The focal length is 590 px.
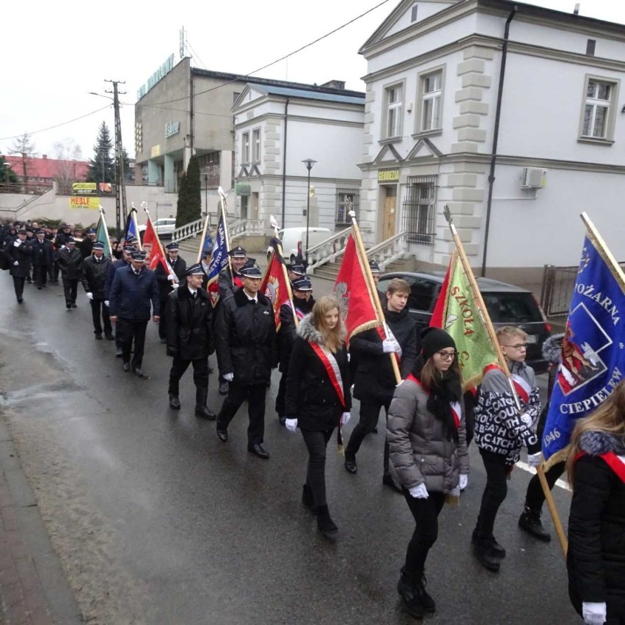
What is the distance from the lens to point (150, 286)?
8.98 metres

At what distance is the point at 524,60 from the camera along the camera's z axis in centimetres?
1798

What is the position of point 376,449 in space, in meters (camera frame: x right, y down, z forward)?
(0.68, 1.46, 6.25)

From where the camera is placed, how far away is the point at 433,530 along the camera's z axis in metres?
3.50

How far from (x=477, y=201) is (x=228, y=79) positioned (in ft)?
113

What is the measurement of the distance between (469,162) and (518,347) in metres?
15.1

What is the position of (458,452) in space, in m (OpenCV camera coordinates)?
(0.90, 0.87, 3.61)

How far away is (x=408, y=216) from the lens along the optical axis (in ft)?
68.0

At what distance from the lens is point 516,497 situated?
17.2ft

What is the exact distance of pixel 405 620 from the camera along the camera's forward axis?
352 cm

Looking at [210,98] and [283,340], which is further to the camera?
[210,98]

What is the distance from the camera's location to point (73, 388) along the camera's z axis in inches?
322

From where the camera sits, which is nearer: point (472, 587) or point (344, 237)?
point (472, 587)

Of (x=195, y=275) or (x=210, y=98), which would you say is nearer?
(x=195, y=275)

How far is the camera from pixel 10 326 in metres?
12.2

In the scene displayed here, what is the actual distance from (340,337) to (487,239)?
15.1 metres

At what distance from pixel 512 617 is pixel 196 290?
4.95 meters

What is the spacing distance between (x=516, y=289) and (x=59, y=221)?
4207 centimetres

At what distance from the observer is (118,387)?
8.23 metres

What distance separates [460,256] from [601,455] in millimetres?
2515

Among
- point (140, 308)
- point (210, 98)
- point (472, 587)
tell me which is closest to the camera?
point (472, 587)

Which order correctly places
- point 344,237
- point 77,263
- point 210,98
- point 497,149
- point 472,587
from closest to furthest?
point 472,587 → point 77,263 → point 497,149 → point 344,237 → point 210,98

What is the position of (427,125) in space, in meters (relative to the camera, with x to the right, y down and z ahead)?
(3.93, -6.42, 20.09)
